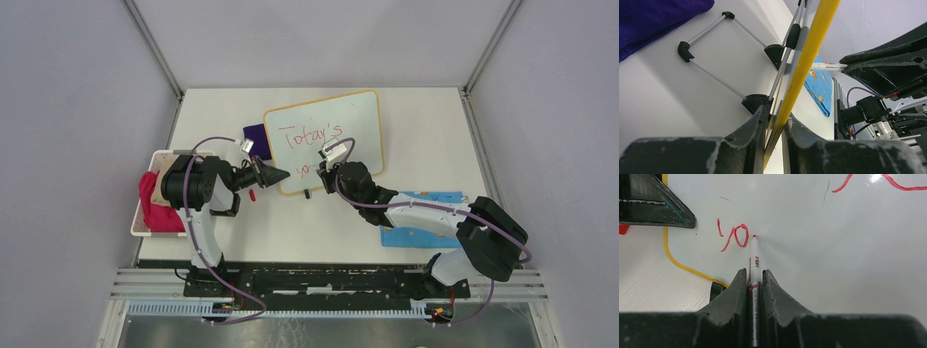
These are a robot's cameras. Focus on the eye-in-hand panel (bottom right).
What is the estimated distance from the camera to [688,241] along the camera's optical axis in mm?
238

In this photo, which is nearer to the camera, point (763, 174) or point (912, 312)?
point (763, 174)

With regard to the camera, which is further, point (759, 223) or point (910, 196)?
point (759, 223)

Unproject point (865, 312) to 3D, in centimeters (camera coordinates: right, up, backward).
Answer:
(9.1, -5.2, -22.4)

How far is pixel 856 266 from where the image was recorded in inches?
7.93

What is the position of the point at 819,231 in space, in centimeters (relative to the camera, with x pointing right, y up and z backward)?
(4.1, 2.7, -19.4)

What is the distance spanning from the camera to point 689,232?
232 millimetres

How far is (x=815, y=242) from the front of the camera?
7.88 inches

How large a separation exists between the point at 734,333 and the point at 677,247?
20.9cm

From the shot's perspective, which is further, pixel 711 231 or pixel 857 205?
pixel 711 231

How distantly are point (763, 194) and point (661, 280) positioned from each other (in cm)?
18.5

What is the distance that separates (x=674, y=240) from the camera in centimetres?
24.3

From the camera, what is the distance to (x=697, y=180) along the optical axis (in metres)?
0.199

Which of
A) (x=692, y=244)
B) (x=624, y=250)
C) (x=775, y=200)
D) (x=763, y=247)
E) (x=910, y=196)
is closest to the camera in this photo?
(x=910, y=196)

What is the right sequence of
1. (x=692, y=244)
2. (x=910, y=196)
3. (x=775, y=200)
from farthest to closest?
(x=692, y=244) > (x=775, y=200) > (x=910, y=196)

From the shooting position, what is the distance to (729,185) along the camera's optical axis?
19.4 cm

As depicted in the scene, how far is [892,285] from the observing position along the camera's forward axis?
20.2 centimetres

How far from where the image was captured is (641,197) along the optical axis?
20.2 cm

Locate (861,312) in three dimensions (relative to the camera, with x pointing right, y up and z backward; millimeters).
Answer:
(89, -52, -225)

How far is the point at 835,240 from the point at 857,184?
1.99 inches

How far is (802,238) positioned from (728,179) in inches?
3.45

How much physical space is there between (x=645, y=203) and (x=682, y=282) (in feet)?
0.373

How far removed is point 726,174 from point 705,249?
89 mm
